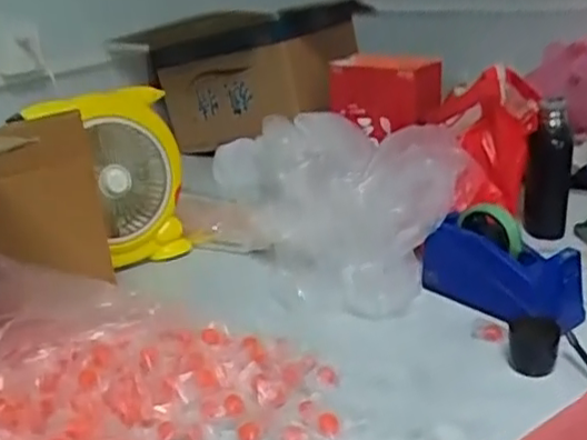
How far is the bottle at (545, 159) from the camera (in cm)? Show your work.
Edge pixels: (555, 96), (541, 239)
Real size ≈ 21.9 cm
Apparent size = √((555 − 541)² + (239 − 96)²) = 144 px
Focal length ≈ 700 px
Distance from the camera = focal length × real size / apparent size = 700 × 21.9 / 144 = 106.5 cm
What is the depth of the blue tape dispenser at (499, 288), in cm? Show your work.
Edge pixels: (447, 217), (570, 331)
Real size ≈ 20.6 cm
Apparent size = √((570 − 447)² + (331 − 217)²) = 168 px
Distance from the camera = focal length × real size / apparent size = 700 × 20.6 / 168 = 85.8 cm
